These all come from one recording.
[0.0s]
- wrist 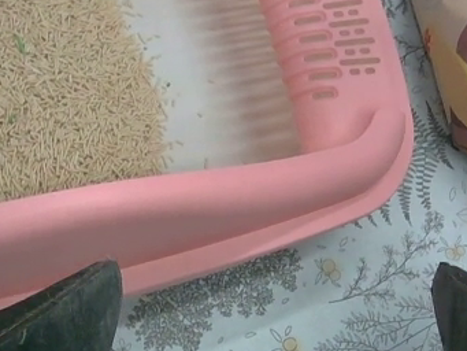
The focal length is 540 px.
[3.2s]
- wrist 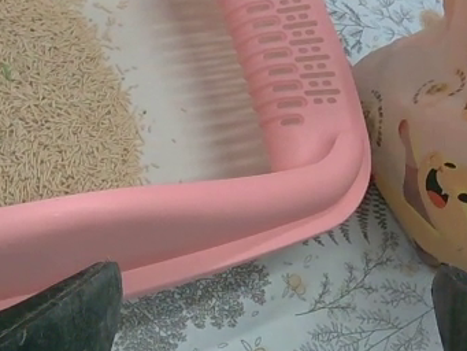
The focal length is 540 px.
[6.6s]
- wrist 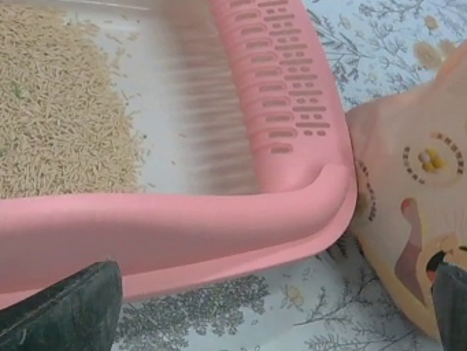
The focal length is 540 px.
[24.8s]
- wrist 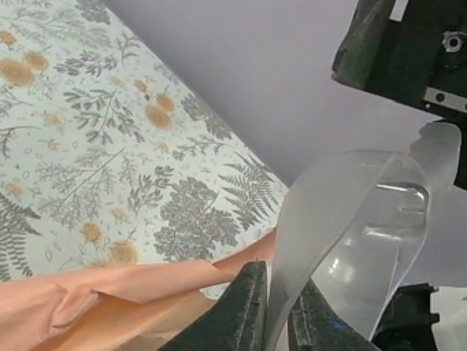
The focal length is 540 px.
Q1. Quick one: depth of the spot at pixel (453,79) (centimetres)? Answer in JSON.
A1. {"value_cm": 35}

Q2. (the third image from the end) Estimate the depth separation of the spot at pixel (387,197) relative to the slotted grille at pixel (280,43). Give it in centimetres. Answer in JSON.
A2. {"value_cm": 7}

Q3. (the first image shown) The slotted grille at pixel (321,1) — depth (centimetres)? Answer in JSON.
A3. {"value_cm": 32}

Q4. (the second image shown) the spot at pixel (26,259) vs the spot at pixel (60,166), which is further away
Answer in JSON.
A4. {"value": "spot at pixel (60,166)"}

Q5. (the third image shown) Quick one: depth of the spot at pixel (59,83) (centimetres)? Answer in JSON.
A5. {"value_cm": 41}

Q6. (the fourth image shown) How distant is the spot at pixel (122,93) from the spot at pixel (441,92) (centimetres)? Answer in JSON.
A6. {"value_cm": 47}

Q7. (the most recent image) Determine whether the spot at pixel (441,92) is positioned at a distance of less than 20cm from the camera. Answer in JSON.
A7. {"value": false}

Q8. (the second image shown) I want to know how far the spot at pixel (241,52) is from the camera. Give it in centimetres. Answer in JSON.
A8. {"value_cm": 36}

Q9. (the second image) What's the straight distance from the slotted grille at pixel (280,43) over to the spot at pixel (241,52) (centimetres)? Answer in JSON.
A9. {"value_cm": 3}

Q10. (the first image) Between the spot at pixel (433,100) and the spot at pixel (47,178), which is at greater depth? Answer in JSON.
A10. {"value": "spot at pixel (433,100)"}

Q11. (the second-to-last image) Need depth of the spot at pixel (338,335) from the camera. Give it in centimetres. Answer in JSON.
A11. {"value_cm": 41}

